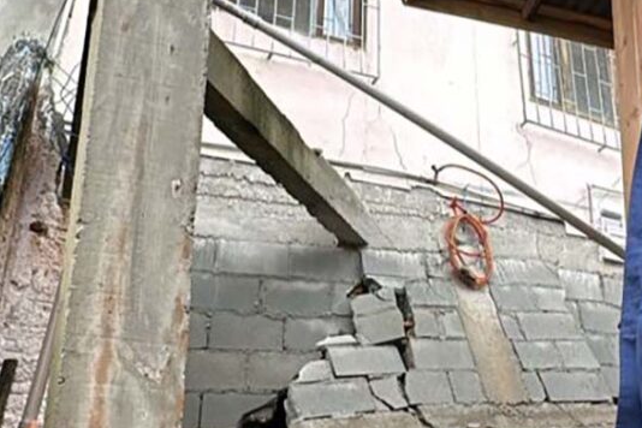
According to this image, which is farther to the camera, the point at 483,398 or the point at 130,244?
the point at 483,398

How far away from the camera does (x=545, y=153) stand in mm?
5369

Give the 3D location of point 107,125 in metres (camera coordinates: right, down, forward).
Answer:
(-0.38, -0.16, 1.32)

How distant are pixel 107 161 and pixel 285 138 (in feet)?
6.50

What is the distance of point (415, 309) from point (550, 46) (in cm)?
294

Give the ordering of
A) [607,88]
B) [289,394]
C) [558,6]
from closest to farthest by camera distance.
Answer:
[558,6], [289,394], [607,88]

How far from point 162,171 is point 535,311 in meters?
3.67

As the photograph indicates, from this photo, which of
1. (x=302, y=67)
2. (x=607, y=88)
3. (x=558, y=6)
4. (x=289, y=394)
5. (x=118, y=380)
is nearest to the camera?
(x=118, y=380)

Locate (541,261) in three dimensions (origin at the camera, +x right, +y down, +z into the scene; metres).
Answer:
(1.53, 0.33, 4.82)

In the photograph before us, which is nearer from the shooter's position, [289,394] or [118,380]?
[118,380]

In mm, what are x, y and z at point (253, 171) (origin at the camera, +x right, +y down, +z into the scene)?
(-407, -262, 4358)

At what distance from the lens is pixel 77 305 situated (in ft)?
4.05

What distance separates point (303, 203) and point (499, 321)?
1462 millimetres

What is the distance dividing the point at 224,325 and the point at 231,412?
1.54ft

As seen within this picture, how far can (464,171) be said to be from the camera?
4.97 m

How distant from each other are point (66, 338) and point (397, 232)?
3406mm

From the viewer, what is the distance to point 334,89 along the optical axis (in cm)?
493

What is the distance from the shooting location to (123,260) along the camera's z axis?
1.27 m

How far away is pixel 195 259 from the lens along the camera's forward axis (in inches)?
157

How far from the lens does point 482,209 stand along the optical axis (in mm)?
4874

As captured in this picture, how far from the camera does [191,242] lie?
53.0 inches

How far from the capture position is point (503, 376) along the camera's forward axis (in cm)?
409

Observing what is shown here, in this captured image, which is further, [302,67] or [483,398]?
[302,67]
